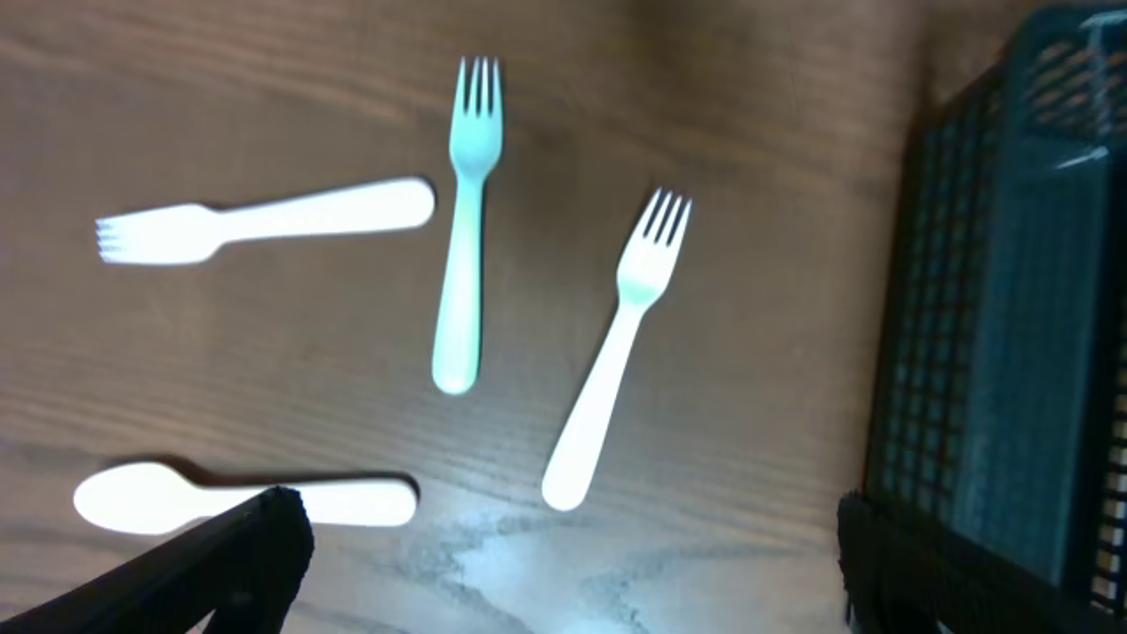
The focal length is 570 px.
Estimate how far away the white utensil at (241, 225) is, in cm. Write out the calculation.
Real size ≈ 17.1 cm
Edges: (98, 246), (433, 198)
Size in pixels = √((433 − 98)² + (246 − 198)²) = 338 px
Depth = focal length × real size / size in pixels = 570 × 17.1 / 338 = 28.8 cm
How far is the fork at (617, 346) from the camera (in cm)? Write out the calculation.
Real size ≈ 16.7 cm
Edges: (559, 510), (672, 193)
Size in pixels = √((672 − 559)² + (510 − 193)²) = 337 px
Depth = focal length × real size / size in pixels = 570 × 16.7 / 337 = 28.2 cm
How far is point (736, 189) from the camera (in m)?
0.286
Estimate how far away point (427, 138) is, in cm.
28.5
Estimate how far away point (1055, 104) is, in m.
0.251
